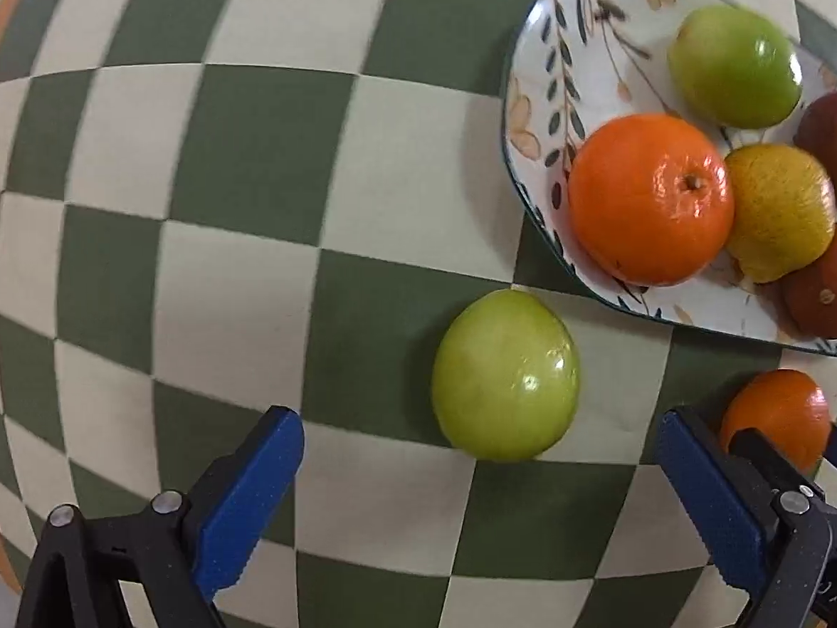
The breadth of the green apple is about 5.0 cm.
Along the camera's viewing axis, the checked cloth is 16.3 cm out.
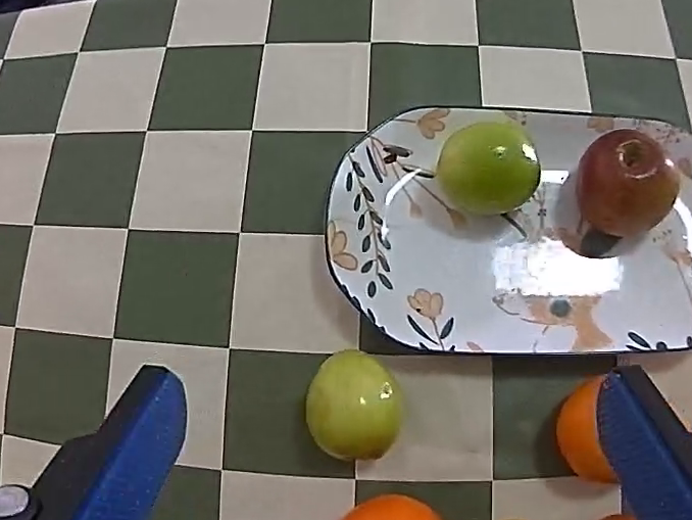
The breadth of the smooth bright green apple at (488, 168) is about 6.0 cm.
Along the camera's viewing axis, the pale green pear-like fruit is 31.4 cm out.
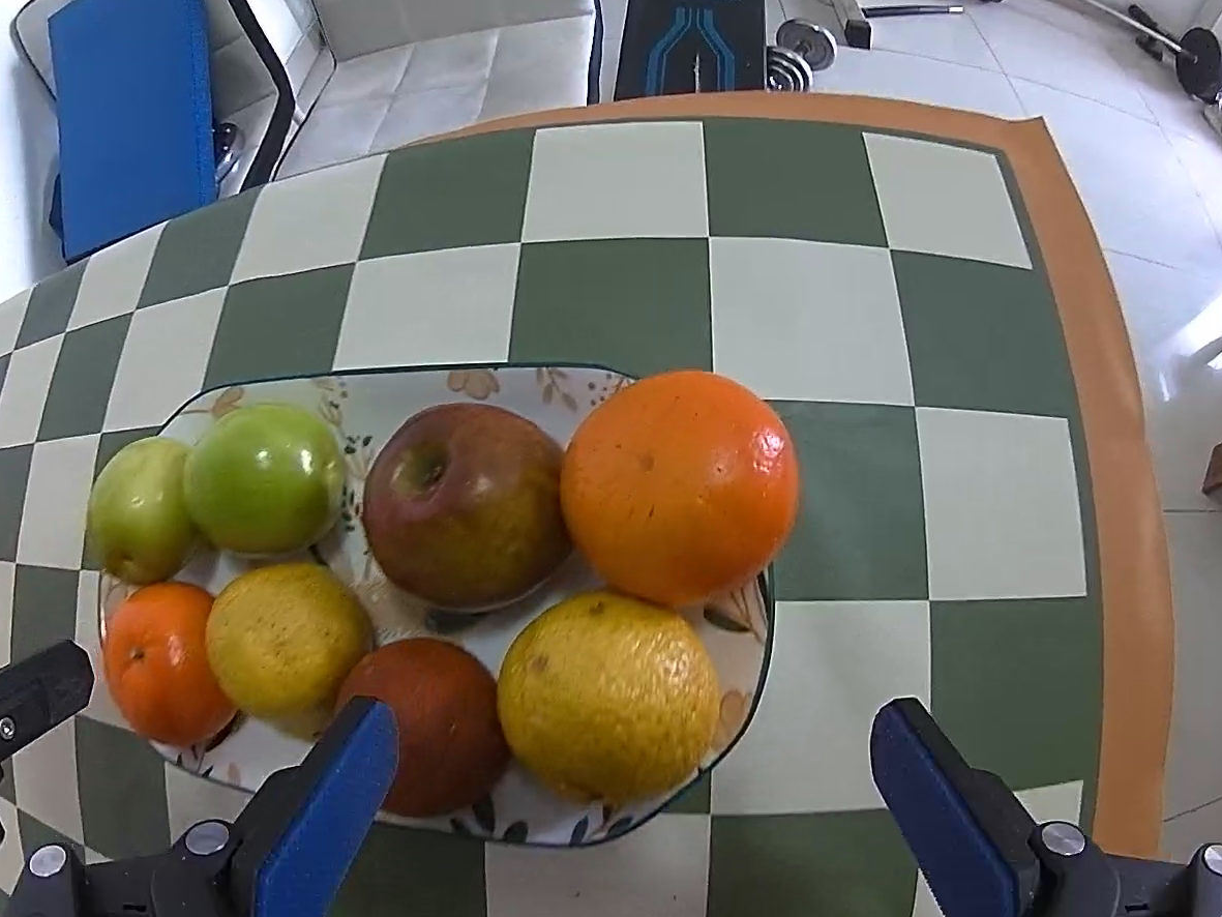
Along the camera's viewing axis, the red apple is 16.7 cm out.
